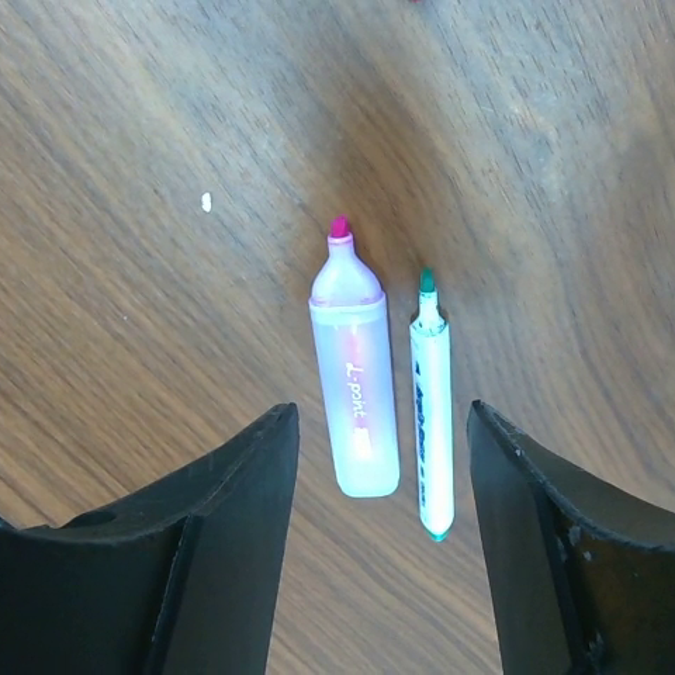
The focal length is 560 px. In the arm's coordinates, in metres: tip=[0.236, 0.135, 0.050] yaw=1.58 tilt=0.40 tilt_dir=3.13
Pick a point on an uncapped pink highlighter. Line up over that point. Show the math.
Uncapped pink highlighter: at (353, 380)
Spot straight below the gripper: (381, 357)
Error right in the image ≈ -0.009 m
Error up in the image ≈ -0.008 m
Image right, in the arm's axes = (cos(yaw), sin(yaw)) = (cos(1.58), sin(1.58)) = (-0.009, 1.000)
Image up, in the arm's axes = (-sin(yaw), cos(yaw)) = (-1.000, -0.009)
Move = error right × image right + error up × image up = -0.009 × (-0.009, 1.000) + (-0.008) × (-1.000, -0.009) = (0.008, -0.009) m
Target = tip + move = (0.236, 0.135) + (0.008, -0.009) = (0.244, 0.126) m
Length of the move = √(0.008² + (-0.009)²) = 0.012 m
Lined up to begin with (within 0.02 m)? 0.012 < 0.02, so yes
